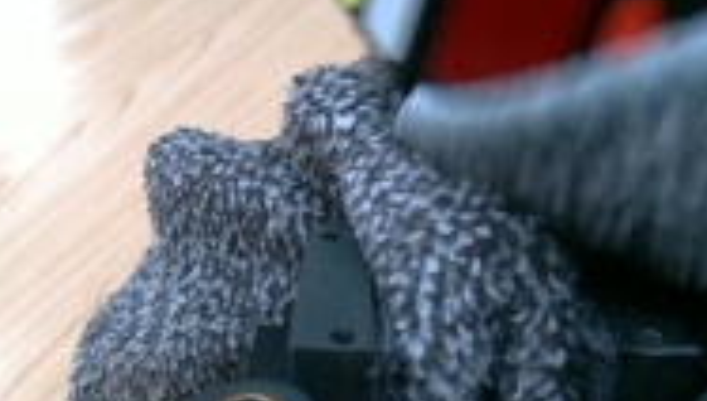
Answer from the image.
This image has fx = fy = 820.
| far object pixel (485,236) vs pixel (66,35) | Pixel (66,35). |
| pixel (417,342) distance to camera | 3 inches. |
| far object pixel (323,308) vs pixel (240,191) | Pixel (240,191). |
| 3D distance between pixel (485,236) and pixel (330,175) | 1 inch. |
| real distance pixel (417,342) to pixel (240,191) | 2 inches. |
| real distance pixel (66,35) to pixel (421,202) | 17 inches. |
